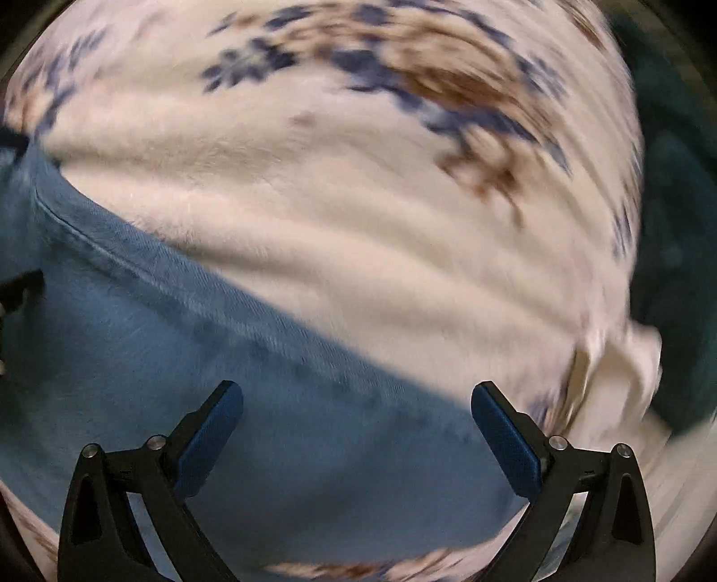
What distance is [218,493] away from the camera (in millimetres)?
119

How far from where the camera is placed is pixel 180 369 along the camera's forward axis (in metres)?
0.11

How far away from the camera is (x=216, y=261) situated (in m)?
0.12

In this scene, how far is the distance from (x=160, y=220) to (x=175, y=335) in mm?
56

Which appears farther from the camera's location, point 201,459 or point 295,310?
point 295,310

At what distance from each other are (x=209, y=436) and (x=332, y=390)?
0.235ft

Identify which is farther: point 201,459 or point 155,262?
point 155,262

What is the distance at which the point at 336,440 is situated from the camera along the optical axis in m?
0.14

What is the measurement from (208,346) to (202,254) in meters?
0.04

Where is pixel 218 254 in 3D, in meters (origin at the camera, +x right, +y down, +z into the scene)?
(-0.065, -0.023, 0.118)

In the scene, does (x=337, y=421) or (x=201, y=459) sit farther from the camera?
(x=337, y=421)

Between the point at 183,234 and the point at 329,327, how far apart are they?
0.286 feet

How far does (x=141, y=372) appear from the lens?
106 millimetres

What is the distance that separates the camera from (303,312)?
0.13m

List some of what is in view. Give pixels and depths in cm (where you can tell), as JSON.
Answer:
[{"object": "dark teal bedding", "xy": [672, 224]}, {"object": "jeans", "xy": [250, 365], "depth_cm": 12.5}, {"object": "white garment", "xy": [627, 371]}]

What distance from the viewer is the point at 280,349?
5.09 inches

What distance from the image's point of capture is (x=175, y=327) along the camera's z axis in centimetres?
11.1

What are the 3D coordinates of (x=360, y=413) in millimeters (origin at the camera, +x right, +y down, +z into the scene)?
(2, 63, 146)
